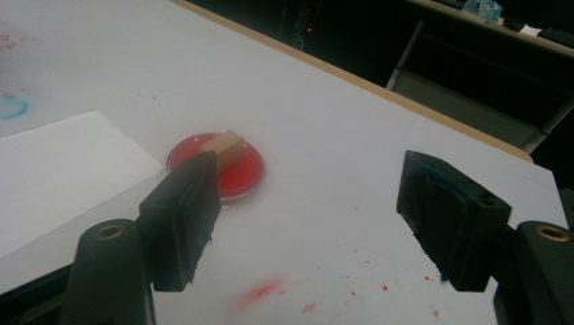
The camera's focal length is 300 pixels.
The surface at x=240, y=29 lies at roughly 23.4 in from the camera.
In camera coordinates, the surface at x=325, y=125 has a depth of 14.1 in.
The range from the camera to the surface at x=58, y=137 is 9.5 in.
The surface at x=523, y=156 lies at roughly 17.3 in from the camera.
